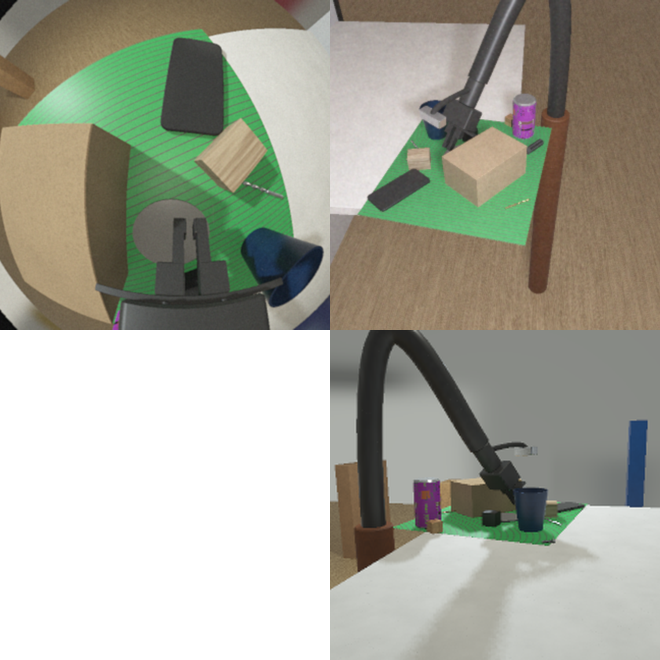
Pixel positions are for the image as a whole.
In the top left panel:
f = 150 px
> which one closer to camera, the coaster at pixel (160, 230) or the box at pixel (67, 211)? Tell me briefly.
That's the box.
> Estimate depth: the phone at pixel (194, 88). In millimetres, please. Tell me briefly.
Roughly 155 mm.
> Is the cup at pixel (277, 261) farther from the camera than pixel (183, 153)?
no
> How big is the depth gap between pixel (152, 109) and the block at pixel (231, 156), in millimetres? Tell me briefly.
Looks like 42 mm.
